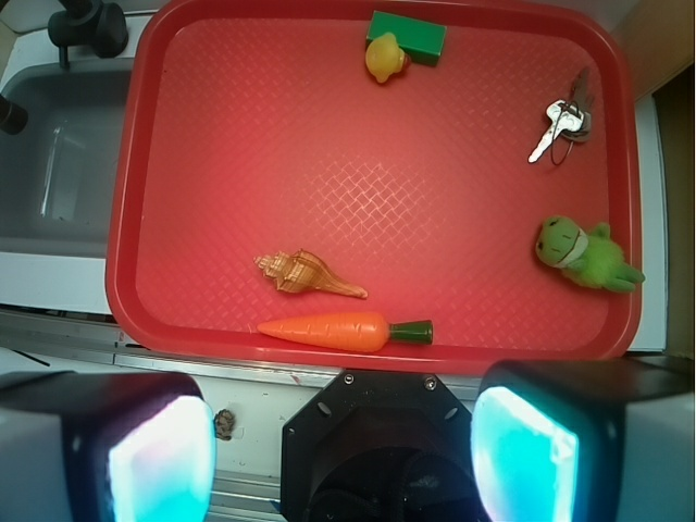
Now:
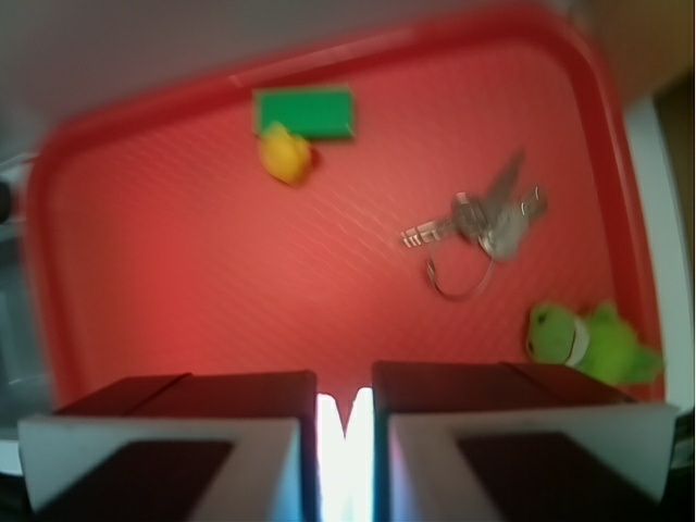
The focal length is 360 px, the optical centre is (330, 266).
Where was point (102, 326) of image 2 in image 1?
[188, 156]
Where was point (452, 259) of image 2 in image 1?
[492, 170]
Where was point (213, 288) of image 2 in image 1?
[296, 147]
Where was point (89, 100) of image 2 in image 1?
out of view
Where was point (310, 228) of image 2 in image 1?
[388, 120]
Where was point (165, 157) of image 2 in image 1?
[285, 41]
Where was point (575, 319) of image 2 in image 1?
[579, 227]
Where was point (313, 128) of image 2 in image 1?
[411, 47]
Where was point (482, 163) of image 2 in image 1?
[527, 109]
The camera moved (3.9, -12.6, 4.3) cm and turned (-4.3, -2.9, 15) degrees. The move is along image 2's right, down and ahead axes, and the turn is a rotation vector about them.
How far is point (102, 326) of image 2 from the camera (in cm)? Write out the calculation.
In image 1: (188, 156)
Lens distortion: too large to triangulate
Depth by eye ≈ 25.4 cm
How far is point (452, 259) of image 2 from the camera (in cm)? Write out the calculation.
In image 1: (492, 170)
Lens distortion: small
Corrected for the turn = (492, 170) rotated by (4.3, 2.9, -15) degrees = (483, 95)
Shift in y = 95 - 259 = -164 px
Pixels from centre = 95 - 266 = -171 px
Depth = (focal length · move down - pixels from centre · move ahead) / shift = (360 · (-12.6) - (-171) · 4.3) / (-164) = (-4536 - (-735.3)) / (-164) = -3800.7 / (-164) = 23.2 cm
